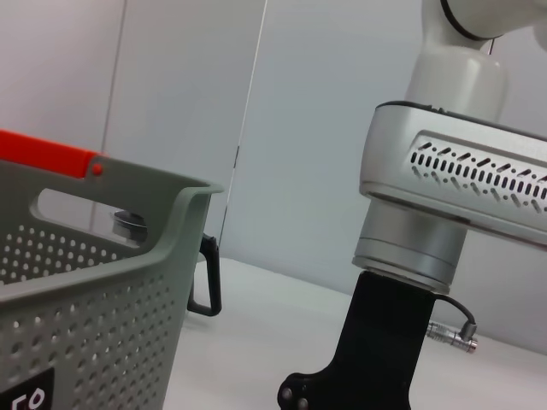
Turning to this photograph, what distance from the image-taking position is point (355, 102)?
0.881 meters

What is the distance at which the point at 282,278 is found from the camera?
0.902 metres

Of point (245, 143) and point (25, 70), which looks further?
point (245, 143)

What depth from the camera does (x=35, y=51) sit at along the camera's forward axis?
504 millimetres

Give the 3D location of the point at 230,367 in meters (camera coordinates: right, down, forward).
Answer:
(-0.037, 0.157, 0.515)

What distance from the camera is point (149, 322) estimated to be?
299mm

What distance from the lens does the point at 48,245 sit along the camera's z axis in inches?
16.68

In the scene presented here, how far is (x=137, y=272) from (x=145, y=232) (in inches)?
11.47

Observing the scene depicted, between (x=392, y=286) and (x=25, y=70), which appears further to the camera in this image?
(x=25, y=70)

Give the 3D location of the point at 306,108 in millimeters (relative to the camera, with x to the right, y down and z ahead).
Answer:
(68, -177, 913)

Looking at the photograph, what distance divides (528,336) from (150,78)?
0.670 meters

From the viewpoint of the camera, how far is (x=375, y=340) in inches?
13.84

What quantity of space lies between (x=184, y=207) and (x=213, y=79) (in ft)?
1.884

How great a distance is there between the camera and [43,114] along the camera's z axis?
527 millimetres

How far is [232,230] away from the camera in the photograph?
975mm

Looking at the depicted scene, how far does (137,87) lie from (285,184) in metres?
0.356

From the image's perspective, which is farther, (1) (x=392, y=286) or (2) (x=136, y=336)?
(1) (x=392, y=286)

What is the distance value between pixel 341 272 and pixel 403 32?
411 mm

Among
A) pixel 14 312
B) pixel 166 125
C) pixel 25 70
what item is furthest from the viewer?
pixel 166 125

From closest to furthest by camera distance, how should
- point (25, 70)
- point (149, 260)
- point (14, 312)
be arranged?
point (14, 312), point (149, 260), point (25, 70)

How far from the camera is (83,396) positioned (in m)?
0.253

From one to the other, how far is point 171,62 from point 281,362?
422mm

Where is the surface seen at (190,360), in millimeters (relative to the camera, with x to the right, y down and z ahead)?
(-76, 149, 511)
